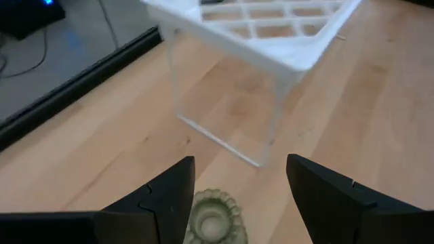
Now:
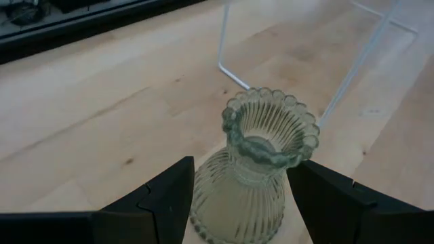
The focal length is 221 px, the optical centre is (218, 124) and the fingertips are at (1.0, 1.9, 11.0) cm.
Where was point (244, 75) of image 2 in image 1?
[202, 120]
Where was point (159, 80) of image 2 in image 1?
[130, 142]
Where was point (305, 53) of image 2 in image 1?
[252, 84]
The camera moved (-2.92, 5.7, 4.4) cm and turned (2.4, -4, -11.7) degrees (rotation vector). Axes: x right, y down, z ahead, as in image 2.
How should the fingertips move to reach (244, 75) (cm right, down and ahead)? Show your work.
In image 1: (202, 120)
Lens distortion: small
Corrected for the turn = (202, 120) rotated by (-2.4, 4, 11.7) degrees = (218, 128)
Disparity in y = 128 - 75 = 53 px
Pixels from centre = 128 - 124 = 4 px
Depth = (focal length · move down - pixels from centre · move ahead) / disparity = (221 · 5.7 - 4 · 4.4) / 53 = (1259.7 - 17.6) / 53 = 1242.1 / 53 = 23.4 cm
Right of the camera = (x - centre x) · depth / focal length = (244 - 218) · 23.4 / 221 = 2.8 cm
Down from the camera = (y - centre y) · depth / focal length = (75 - 124) · 23.4 / 221 = -5.2 cm
Offset = (right, down, depth) - fingertips = (2.8, -5.2, 23.4) - (1.0, 1.9, 11.0) = (1.8, -7.1, 12.4) cm
Between the fingers? no
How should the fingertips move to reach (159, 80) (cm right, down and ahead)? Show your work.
In image 1: (130, 142)
Lens distortion: small
Corrected for the turn = (130, 142) rotated by (-2.4, 4, 11.7) degrees = (144, 134)
Disparity in y = 134 - 80 = 54 px
Pixels from centre = 134 - 124 = 10 px
Depth = (focal length · move down - pixels from centre · move ahead) / disparity = (221 · 5.7 - 10 · 4.4) / 54 = (1259.7 - 44) / 54 = 1215.7 / 54 = 22.5 cm
Right of the camera ≈ -6.2 cm
Down from the camera ≈ -4.5 cm
Offset = (right, down, depth) - fingertips = (-6.2, -4.5, 22.5) - (1.0, 1.9, 11.0) = (-7.2, -6.4, 11.5) cm
Between the fingers? no
